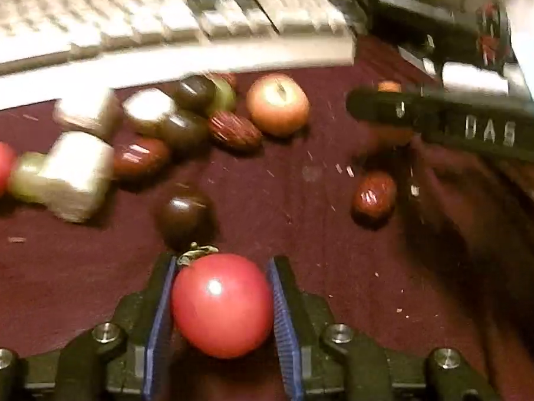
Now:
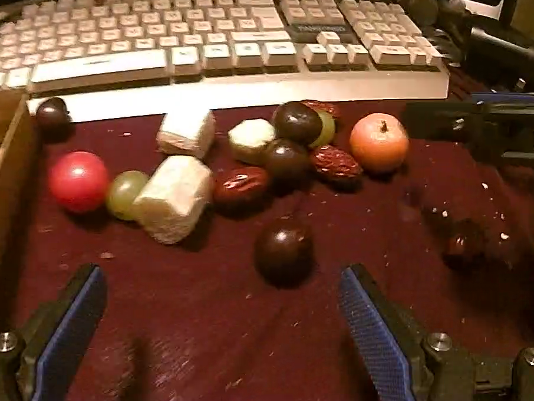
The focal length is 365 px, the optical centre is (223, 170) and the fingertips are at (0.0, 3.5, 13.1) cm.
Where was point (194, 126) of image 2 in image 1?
[96, 106]
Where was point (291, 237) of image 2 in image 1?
[191, 206]
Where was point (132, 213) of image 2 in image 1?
[36, 195]
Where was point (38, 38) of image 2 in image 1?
out of view
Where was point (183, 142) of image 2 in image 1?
[86, 122]
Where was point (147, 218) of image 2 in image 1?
[51, 199]
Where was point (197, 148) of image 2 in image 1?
[99, 127]
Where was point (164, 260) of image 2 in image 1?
[70, 239]
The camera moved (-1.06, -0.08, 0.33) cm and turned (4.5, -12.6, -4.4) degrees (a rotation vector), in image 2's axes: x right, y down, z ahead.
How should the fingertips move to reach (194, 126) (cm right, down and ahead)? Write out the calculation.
Match in image 1: (96, 106)
Lens distortion: too large to triangulate
Depth by eye: about 19.6 cm
Right of the camera = (x - centre x) * depth / focal length = (194 - 223) * 19.6 / 365 = -1.6 cm
Down from the camera = (y - centre y) * depth / focal length = (126 - 170) * 19.6 / 365 = -2.4 cm
Offset = (right, down, depth) - fingertips = (-1.6, -2.4, 19.6) - (0.0, 3.5, 13.1) = (-1.6, -5.9, 6.5) cm
Is that point where the fingertips would close? no
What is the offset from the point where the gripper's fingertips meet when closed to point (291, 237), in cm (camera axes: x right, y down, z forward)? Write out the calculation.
Match in image 1: (191, 206)
Lens distortion: too large to triangulate
Depth by eye: about 14.6 cm
Right of the camera = (x - centre x) * depth / focal length = (291 - 223) * 14.6 / 365 = 2.7 cm
Down from the camera = (y - centre y) * depth / focal length = (237 - 170) * 14.6 / 365 = 2.7 cm
Offset = (right, down, depth) - fingertips = (2.7, 2.7, 14.6) - (0.0, 3.5, 13.1) = (2.7, -0.8, 1.5) cm
Is that point where the fingertips would close? no
